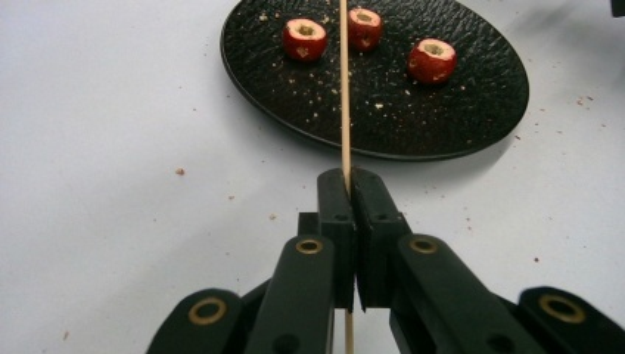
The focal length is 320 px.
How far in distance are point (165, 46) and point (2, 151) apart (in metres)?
0.118

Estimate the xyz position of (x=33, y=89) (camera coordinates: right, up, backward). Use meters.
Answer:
(-0.172, 0.054, -0.196)

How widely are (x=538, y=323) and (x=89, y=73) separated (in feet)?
0.848

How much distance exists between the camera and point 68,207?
0.154m

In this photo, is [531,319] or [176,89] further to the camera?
[176,89]

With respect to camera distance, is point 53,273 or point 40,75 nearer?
point 53,273

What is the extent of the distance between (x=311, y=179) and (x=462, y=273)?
12.1 cm

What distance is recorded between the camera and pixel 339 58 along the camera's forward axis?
228 millimetres

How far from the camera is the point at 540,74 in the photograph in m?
0.258

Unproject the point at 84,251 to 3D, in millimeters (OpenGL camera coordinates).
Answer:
(-102, -33, -142)

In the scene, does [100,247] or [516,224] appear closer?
[100,247]

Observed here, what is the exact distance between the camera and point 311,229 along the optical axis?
0.088 metres

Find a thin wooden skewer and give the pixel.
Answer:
(344, 89)

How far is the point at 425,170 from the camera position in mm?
188

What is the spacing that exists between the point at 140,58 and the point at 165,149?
0.088 m

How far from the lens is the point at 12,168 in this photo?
0.163m

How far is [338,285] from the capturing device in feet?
0.256

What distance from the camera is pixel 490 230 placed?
0.168m
